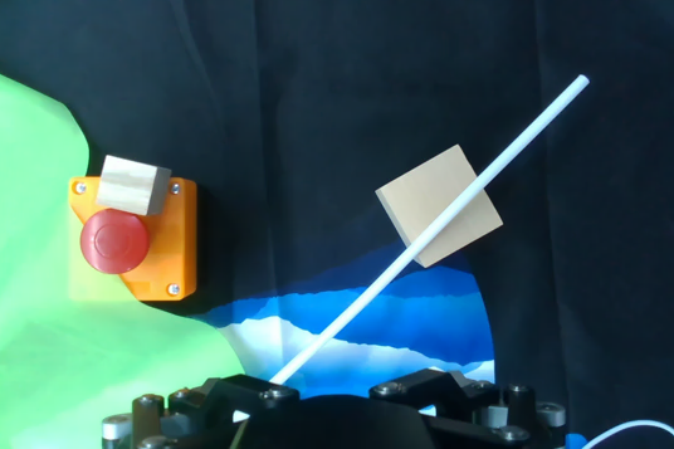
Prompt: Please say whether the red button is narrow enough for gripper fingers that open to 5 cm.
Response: yes

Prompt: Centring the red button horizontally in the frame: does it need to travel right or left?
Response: right

